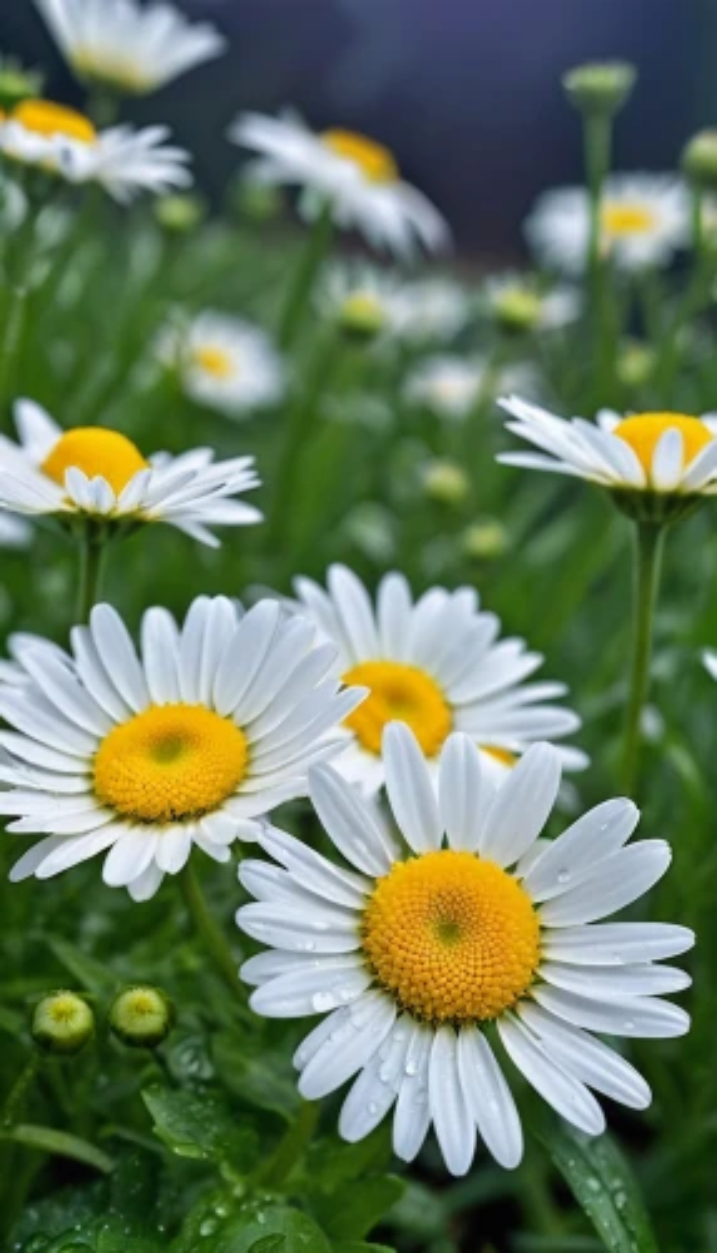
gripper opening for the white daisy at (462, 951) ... 4.8 centimetres.
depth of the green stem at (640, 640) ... 32.1 centimetres.
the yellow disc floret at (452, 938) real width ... 1.7 centimetres.
